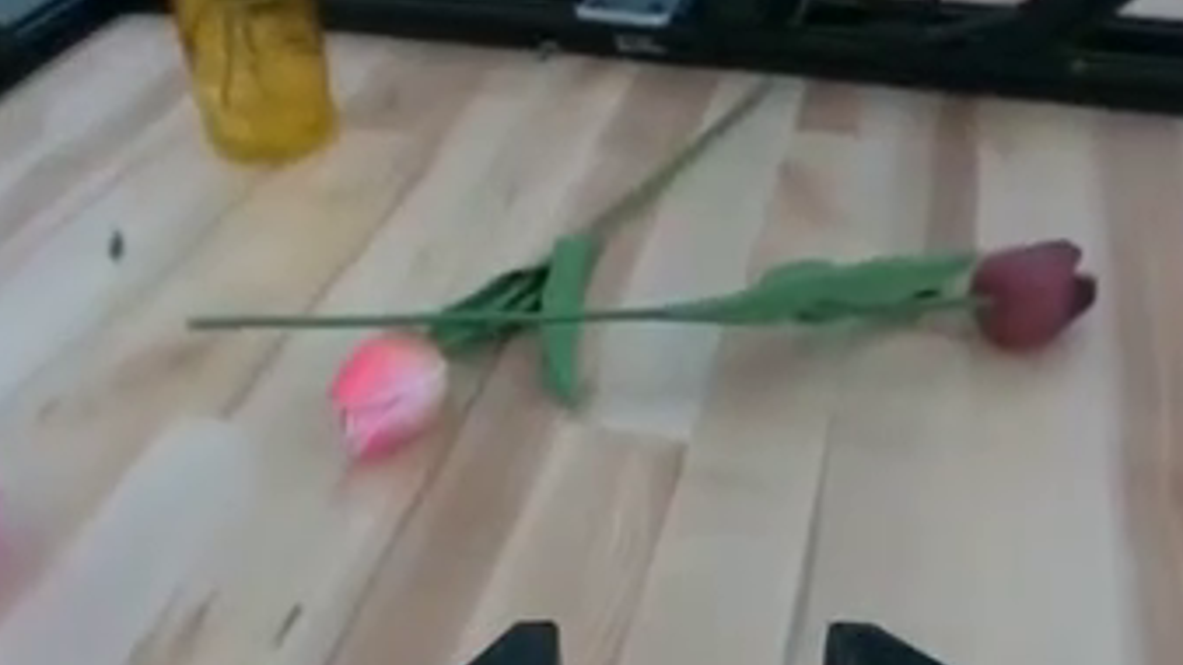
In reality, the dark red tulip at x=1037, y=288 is 4.4 cm wide.
